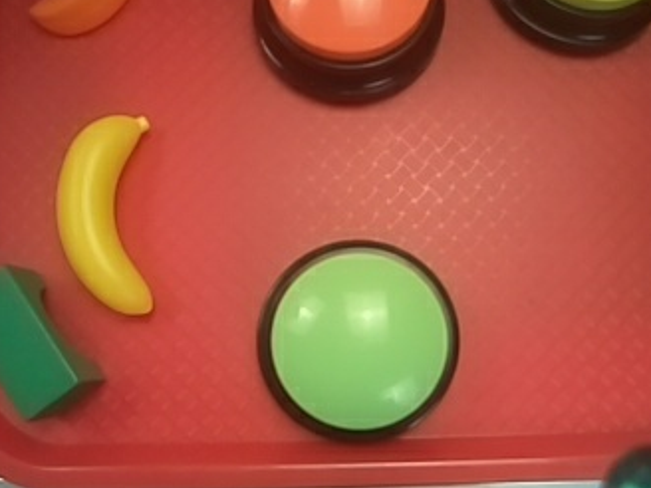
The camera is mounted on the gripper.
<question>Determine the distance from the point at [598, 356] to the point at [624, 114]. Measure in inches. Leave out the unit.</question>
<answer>5</answer>
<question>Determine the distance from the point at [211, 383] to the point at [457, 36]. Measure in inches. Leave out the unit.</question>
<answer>8</answer>
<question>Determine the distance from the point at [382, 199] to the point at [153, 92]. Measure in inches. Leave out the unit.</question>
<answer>5</answer>
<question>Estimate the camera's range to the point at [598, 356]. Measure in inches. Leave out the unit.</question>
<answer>12</answer>
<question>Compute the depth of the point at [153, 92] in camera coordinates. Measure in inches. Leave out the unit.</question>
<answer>13</answer>
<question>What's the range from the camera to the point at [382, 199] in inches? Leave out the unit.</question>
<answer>12</answer>
